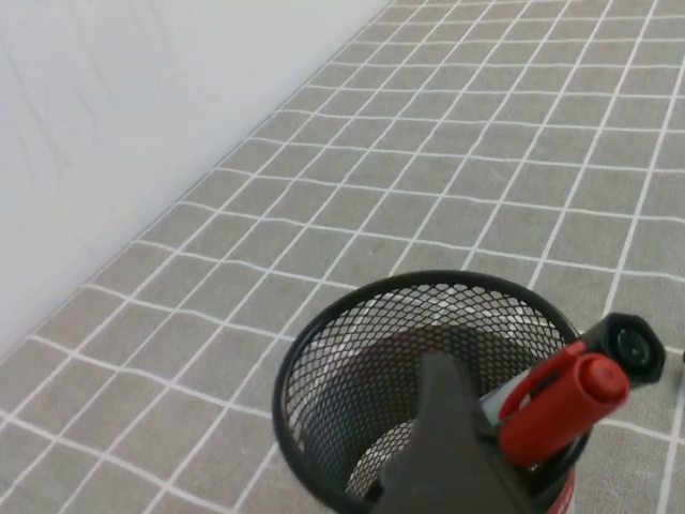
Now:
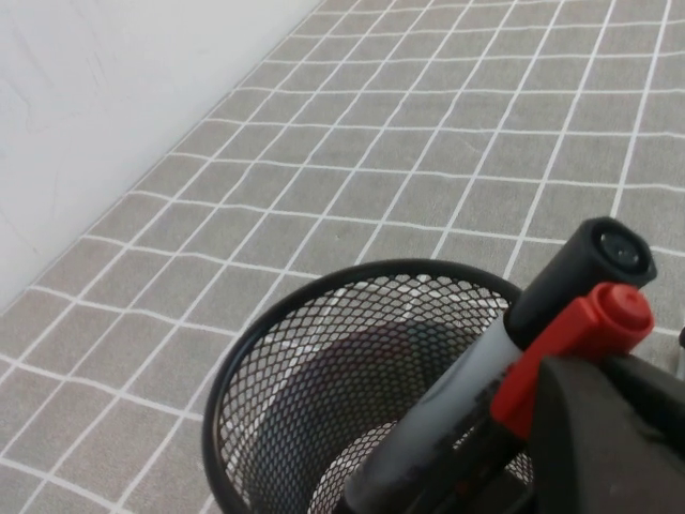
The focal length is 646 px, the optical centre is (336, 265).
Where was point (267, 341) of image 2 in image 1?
[324, 334]
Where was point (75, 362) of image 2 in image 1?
[128, 355]
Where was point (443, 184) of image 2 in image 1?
[471, 208]
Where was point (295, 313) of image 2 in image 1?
[348, 312]
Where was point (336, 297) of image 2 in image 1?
[383, 301]
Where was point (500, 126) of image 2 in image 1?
[525, 157]
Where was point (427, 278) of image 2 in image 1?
[463, 288]
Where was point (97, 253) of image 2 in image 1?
[149, 257]
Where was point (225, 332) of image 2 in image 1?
[266, 333]
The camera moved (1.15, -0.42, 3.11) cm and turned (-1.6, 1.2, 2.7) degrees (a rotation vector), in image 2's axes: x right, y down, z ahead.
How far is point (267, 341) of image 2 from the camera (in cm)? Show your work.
Same point in image 1: (324, 334)
Lens distortion: small
With the camera's turn undone = (324, 334) rotated by (1.6, -1.2, -2.7) degrees = (313, 317)
Shift in x = 313 - 267 = 46 px
Pixels from centre = 313 - 336 = -23 px
Depth = (focal length · move right - pixels from centre · move ahead) / shift = (646 · 1.15 - (-23) · 3.11) / 46 = (742.9 - (-71.53)) / 46 = 814.43 / 46 = 17.7 cm
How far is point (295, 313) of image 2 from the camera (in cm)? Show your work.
Same point in image 1: (348, 312)
Lens distortion: small
With the camera's turn undone = (348, 312) rotated by (1.6, -1.2, -2.7) degrees = (336, 294)
Shift in x = 336 - 295 = 41 px
Pixels from centre = 336 - 336 = 0 px
Depth = (focal length · move right - pixels from centre · move ahead) / shift = (646 · 1.15 - 0 · 3.11) / 41 = (742.9 - 0) / 41 = 742.9 / 41 = 18.1 cm
